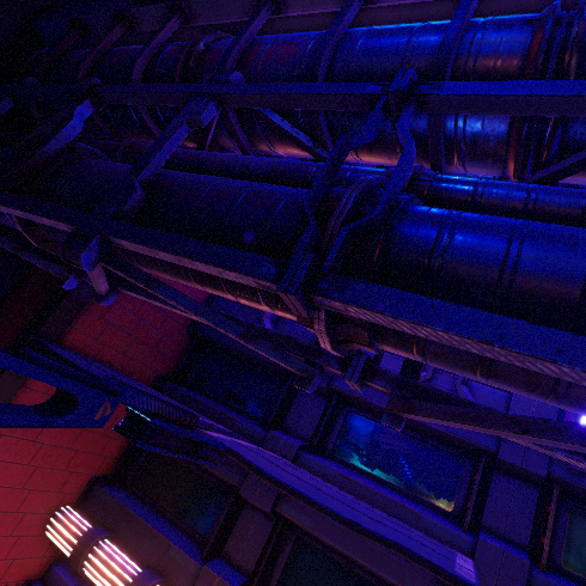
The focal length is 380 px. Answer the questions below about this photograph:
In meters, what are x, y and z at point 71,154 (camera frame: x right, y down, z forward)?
(-3.15, -2.00, 5.70)

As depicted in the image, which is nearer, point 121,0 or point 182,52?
point 182,52

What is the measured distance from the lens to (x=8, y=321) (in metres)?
9.55

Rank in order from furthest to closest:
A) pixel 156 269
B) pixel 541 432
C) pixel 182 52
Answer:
pixel 182 52, pixel 156 269, pixel 541 432

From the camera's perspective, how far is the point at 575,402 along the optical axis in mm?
2470

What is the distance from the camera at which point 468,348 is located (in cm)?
221

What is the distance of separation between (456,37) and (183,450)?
439 centimetres

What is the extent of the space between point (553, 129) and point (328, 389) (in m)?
7.91

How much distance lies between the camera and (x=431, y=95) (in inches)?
128

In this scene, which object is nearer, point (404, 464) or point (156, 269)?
point (156, 269)

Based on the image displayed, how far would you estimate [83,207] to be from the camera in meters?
4.99

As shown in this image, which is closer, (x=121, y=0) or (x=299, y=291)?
(x=299, y=291)

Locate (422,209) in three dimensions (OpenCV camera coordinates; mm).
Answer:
(1099, -703, 3103)

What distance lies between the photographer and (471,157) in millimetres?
4233

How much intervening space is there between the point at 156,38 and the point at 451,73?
5030mm

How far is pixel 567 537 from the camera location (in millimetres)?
7328

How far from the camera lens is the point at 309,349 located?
15.1 ft

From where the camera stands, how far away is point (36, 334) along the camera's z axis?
28.4 feet

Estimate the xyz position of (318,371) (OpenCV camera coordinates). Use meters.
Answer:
(0.32, 0.90, 4.48)

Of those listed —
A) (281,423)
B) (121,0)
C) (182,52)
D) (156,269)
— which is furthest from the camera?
(281,423)

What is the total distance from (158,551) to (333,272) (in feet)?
31.8

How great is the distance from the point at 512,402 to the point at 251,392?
6.86m

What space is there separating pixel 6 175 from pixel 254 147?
132 inches
